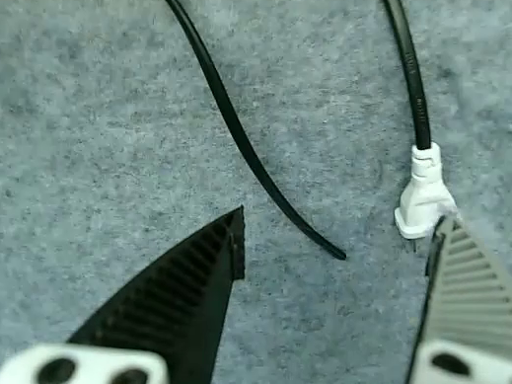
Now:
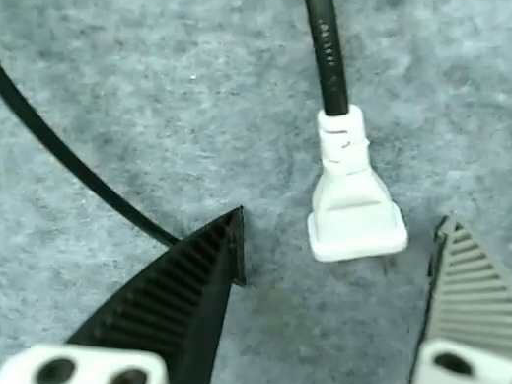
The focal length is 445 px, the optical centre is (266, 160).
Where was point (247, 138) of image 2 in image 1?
[355, 158]
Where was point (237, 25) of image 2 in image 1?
[354, 91]
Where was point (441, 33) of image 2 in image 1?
[474, 91]
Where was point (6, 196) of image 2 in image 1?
[194, 202]
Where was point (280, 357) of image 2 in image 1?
[365, 315]
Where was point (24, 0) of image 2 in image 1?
[232, 82]
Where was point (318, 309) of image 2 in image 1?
[393, 276]
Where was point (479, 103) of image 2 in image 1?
[498, 131]
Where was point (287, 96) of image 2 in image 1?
[382, 130]
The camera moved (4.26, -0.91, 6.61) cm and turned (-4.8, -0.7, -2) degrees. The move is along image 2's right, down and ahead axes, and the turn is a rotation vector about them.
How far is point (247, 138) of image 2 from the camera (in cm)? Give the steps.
Same point in image 1: (355, 158)
Lens distortion: small
With the camera's turn undone = (355, 158) rotated by (4.8, 0.7, 2) degrees = (362, 124)
Shift in x = 362 - 247 = 115 px
Pixels from centre = 362 - 266 = 96 px
Depth = (focal length · move right - pixels from centre · move ahead) / shift = (445 · 4.26 - 96 · 6.61) / 115 = (1895.7 - 634.56) / 115 = 1261.14 / 115 = 11.0 cm
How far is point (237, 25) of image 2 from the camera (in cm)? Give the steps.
Same point in image 1: (354, 91)
Lens distortion: small
With the camera's turn undone = (354, 91) rotated by (4.8, 0.7, 2) degrees = (364, 55)
Shift in x = 364 - 237 = 127 px
Pixels from centre = 364 - 266 = 98 px
Depth = (focal length · move right - pixels from centre · move ahead) / shift = (445 · 4.26 - 98 · 6.61) / 127 = (1895.7 - 647.78) / 127 = 1247.92 / 127 = 9.8 cm
